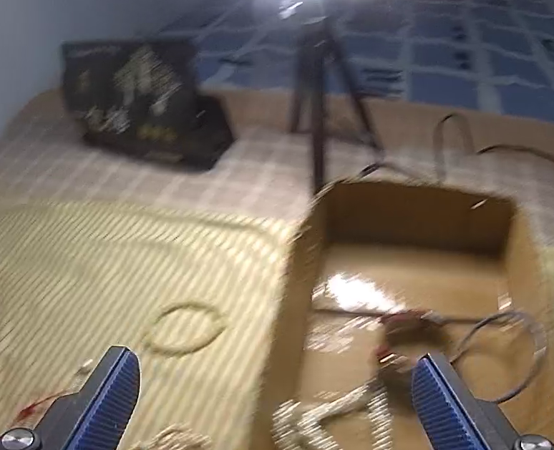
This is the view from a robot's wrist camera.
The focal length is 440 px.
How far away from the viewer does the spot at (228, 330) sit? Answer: about 13.3 inches
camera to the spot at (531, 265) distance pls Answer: about 11.4 inches
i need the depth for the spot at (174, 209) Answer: about 17.7 inches
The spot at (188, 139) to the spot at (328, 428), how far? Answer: about 13.2 inches
